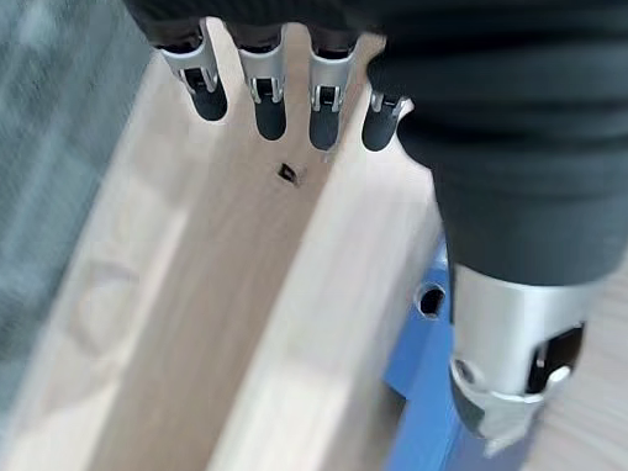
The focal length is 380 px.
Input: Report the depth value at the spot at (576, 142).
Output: 5.5 cm.
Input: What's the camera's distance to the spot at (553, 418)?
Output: 35.4 cm.
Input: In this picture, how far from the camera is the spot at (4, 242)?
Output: 50.3 cm.
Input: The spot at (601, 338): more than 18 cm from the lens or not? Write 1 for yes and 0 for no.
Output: 1
